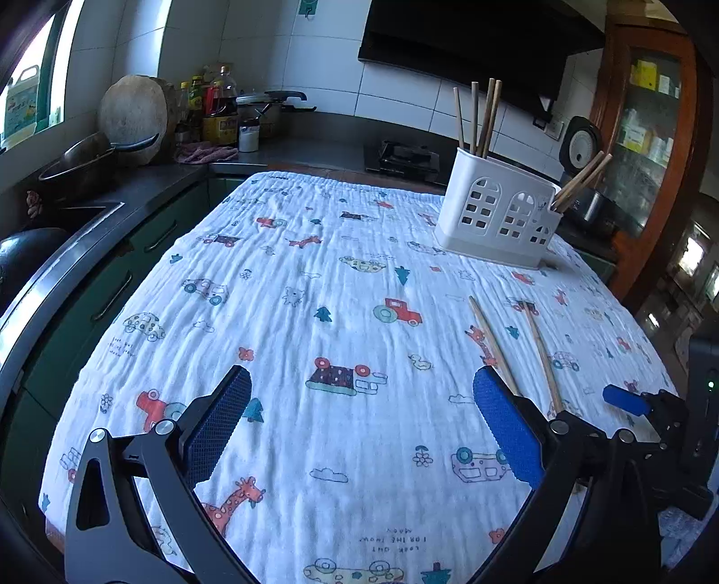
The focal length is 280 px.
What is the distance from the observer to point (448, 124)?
1.02 meters

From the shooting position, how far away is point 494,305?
29.5 centimetres

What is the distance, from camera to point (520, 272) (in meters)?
0.38

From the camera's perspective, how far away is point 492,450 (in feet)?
0.52

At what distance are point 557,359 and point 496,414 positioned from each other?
219 mm

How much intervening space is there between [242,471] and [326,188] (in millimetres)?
477

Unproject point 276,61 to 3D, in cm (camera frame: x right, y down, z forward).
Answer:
(-35.9, -95.2, 81.9)

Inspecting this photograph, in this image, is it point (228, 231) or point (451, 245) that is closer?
point (228, 231)

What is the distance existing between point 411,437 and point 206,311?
0.628 ft

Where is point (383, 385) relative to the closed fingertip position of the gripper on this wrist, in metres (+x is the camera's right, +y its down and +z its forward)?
(0.016, 0.034, 0.062)

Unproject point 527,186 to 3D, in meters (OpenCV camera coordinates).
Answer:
(0.222, -0.141, 0.308)

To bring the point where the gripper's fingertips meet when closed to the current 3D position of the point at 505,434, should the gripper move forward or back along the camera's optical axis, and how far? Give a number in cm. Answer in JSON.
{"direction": "back", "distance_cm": 5.2}

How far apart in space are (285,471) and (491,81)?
0.42m

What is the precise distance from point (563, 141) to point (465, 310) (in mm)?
1191

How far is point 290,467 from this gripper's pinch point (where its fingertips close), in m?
0.08

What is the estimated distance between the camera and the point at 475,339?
24.7cm

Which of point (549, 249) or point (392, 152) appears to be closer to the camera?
point (549, 249)

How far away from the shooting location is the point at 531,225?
347 mm

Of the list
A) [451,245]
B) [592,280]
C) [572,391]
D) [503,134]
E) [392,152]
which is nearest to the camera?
[572,391]

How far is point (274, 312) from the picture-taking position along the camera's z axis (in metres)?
0.23

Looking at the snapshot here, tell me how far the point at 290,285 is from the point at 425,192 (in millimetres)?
483

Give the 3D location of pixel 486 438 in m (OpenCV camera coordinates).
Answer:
(0.090, 0.108, 0.166)

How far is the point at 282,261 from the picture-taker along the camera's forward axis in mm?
289

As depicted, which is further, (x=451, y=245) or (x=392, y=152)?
(x=392, y=152)

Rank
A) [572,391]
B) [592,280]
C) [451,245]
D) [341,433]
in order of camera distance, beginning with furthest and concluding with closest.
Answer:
[592,280], [451,245], [572,391], [341,433]

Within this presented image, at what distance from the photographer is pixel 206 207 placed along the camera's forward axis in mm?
673

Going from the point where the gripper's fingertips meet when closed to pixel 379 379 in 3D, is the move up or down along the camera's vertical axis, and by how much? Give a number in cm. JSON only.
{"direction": "down", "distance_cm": 3.1}
